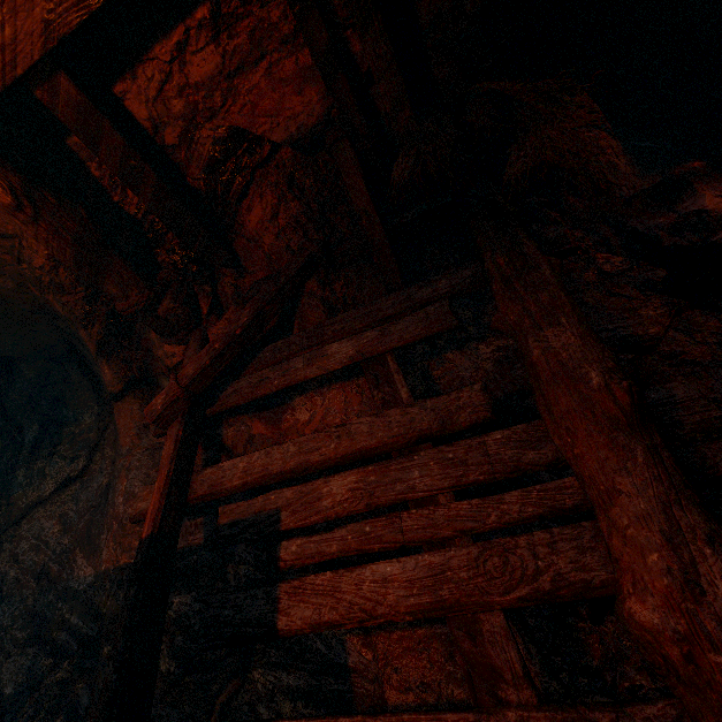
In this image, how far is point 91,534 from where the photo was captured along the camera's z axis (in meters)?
3.58

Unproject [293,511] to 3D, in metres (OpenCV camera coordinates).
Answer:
(-0.39, 0.88, 2.15)

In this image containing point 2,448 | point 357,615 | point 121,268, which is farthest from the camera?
point 2,448

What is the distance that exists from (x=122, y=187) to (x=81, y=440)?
2.98 m

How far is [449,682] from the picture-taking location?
2034 mm

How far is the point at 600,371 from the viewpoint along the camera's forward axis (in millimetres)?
1547

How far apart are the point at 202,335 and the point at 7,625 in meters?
3.27

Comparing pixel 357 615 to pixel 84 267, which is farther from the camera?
pixel 84 267

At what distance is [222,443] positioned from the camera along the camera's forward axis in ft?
10.0

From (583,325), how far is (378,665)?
214 cm

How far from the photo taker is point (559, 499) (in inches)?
63.7

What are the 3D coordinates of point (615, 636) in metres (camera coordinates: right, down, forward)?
(1.21, 1.31, 1.77)

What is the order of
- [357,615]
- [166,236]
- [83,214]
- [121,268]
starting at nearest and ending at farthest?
[357,615] → [83,214] → [121,268] → [166,236]

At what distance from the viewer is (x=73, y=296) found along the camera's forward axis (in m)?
3.61

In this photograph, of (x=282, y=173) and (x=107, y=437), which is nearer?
(x=282, y=173)

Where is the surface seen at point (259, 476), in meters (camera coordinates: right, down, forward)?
(-0.65, 0.74, 2.38)

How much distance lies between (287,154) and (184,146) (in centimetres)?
79

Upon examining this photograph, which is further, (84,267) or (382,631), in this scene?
(84,267)

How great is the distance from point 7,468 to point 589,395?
608 cm

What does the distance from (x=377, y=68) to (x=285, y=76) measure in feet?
2.23

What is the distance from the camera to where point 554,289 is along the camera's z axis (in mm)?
1872

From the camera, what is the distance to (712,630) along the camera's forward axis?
3.40 feet

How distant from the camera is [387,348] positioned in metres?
2.53
